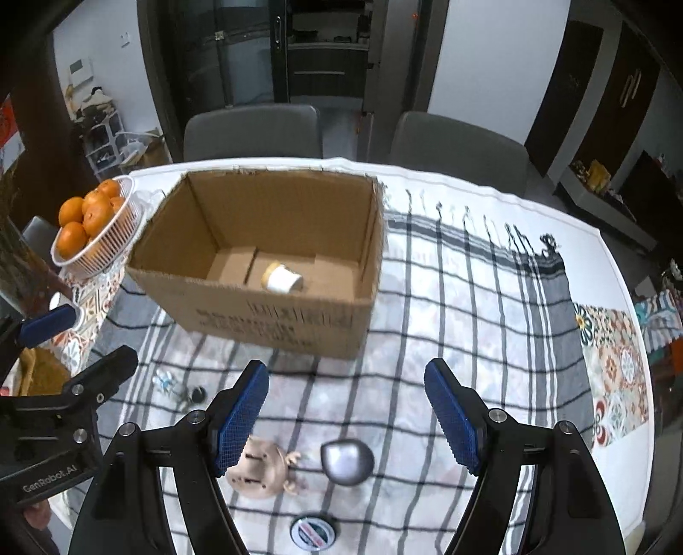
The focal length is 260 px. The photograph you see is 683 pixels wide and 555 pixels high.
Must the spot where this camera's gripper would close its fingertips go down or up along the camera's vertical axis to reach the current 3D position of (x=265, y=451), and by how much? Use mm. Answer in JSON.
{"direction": "down", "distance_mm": 116}

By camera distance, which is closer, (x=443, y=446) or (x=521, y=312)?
(x=443, y=446)

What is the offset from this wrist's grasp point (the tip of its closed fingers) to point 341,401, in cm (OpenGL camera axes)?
(-0.6, -8.3, -14.7)

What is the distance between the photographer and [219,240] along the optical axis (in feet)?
1.150

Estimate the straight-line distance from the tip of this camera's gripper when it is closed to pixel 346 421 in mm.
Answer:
170

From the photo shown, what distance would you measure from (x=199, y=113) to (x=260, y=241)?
1.528 meters

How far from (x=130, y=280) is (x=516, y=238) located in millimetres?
714

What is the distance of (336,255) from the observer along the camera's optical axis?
1.169 ft

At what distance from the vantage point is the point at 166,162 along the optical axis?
127.4 cm

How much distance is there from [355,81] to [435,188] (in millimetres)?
2820

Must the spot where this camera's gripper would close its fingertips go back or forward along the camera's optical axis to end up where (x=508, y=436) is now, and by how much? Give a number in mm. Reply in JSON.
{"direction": "back", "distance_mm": 72}

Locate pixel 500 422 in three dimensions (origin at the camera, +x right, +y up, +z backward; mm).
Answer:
(48, -40, -64)

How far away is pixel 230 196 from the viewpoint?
0.921 ft

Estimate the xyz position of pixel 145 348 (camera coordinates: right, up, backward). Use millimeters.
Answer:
(-279, -76, -286)

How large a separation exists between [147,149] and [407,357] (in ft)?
5.777

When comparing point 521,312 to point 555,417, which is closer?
point 555,417

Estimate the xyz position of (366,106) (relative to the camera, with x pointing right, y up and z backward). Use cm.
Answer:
(12.5, 109.2, -124.7)

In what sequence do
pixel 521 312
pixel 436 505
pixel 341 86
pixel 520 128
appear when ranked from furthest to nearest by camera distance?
pixel 341 86
pixel 520 128
pixel 521 312
pixel 436 505

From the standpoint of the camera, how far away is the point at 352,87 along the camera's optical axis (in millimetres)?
2336

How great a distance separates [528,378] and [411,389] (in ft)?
0.592

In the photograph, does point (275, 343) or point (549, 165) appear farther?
point (549, 165)

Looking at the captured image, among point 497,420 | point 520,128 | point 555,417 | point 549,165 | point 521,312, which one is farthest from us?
point 549,165

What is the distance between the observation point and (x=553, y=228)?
47.0cm

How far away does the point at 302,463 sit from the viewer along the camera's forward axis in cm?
23.8

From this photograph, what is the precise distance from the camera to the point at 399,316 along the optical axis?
0.334m

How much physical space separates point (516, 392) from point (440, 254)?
239mm

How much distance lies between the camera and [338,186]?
0.849ft
